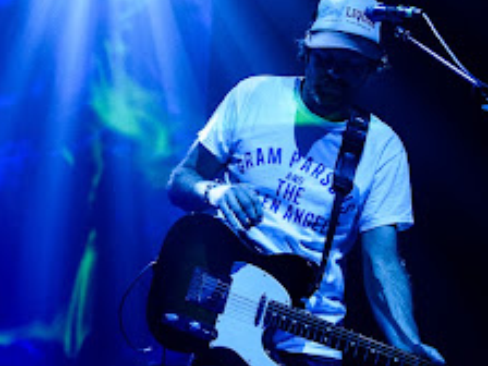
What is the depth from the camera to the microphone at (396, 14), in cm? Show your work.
Edges: (365, 13), (421, 16)
Actual span parallel to the image plane ≈ 17.1 cm
Span in the image = sqrt((421 - 365)^2 + (16 - 13)^2) = 56 px
Focal length ≈ 1160 px
Distance = focal length * actual span / span in the image = 1160 * 17.1 / 56 = 354.2 cm
